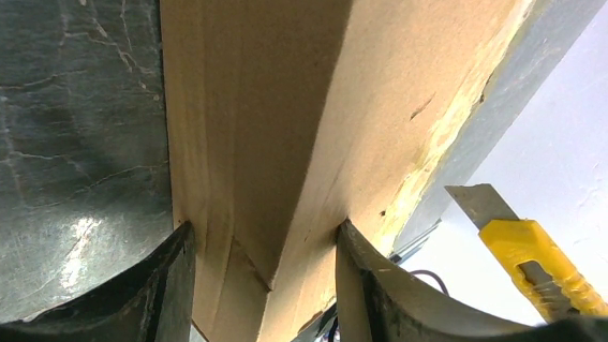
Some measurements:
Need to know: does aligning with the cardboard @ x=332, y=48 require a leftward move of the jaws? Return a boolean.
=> false
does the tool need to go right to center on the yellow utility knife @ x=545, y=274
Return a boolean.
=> true
